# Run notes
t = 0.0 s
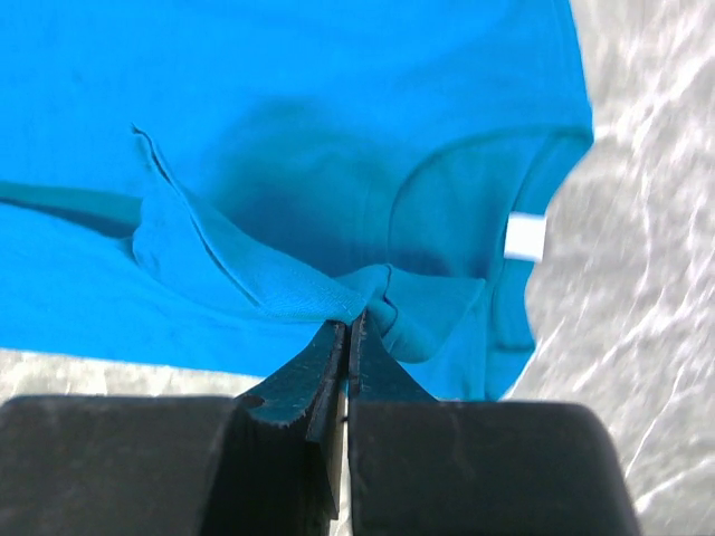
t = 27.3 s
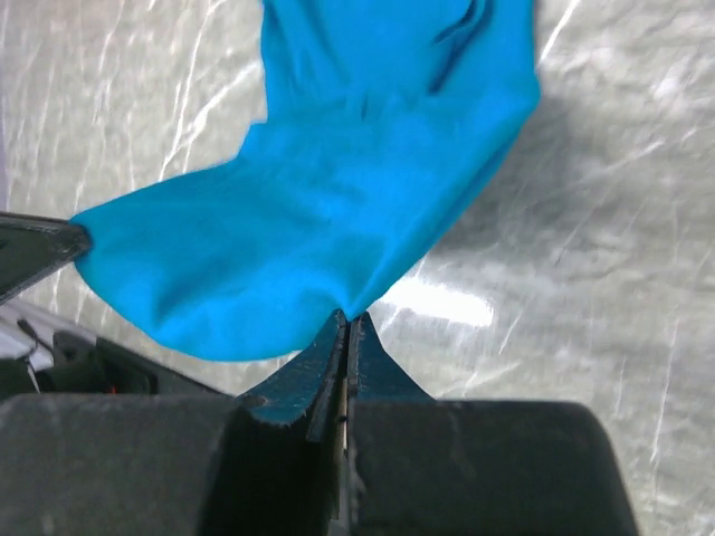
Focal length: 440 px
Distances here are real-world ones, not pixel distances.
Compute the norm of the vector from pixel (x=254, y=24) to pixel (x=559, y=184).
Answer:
281 mm
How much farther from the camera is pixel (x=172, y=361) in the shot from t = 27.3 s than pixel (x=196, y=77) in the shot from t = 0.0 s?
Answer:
224 mm
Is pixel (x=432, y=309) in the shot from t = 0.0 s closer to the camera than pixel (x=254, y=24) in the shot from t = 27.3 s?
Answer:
yes
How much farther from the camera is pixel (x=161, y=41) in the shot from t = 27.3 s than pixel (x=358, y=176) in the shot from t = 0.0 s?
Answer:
154 mm
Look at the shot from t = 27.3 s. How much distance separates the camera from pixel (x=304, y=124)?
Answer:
338 mm
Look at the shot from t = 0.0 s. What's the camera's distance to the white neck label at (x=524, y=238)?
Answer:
282 mm
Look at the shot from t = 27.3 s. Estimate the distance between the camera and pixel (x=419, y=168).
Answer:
259 mm
